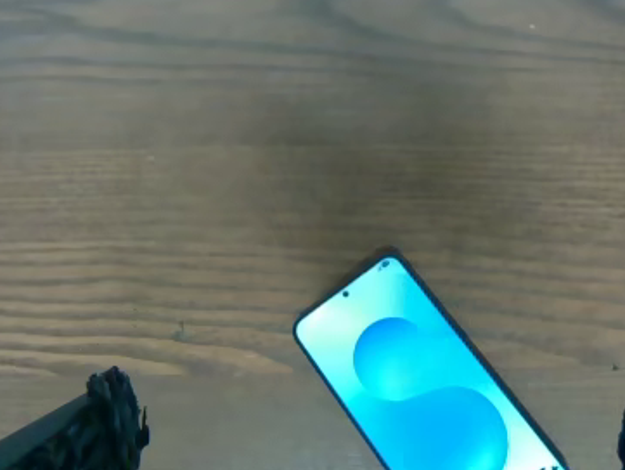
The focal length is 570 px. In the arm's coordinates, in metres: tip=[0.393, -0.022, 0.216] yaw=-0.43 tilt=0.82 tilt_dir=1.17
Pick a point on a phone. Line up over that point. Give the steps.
Phone: pixel (466, 451)
Spot straight below the gripper: (386, 433)
Offset right in the image ≈ 0.041 m
Offset up in the image ≈ -0.008 m
Image right, in the arm's axes = (cos(yaw), sin(yaw)) = (cos(-0.43), sin(-0.43)) = (0.909, -0.417)
Image up, in the arm's axes = (-sin(yaw), cos(yaw)) = (0.417, 0.909)
Move = offset right × image right + offset up × image up = 0.041 × (0.909, -0.417) + (-0.008) × (0.417, 0.909) = (0.034, -0.024) m
Target = tip + move = (0.393, -0.022) + (0.034, -0.024) = (0.427, -0.046) m
Length of the move = √(0.034² + (-0.024)²) = 0.042 m
Lined up before the move (within 0.02 m)? 0.042 ≥ 0.02, so no
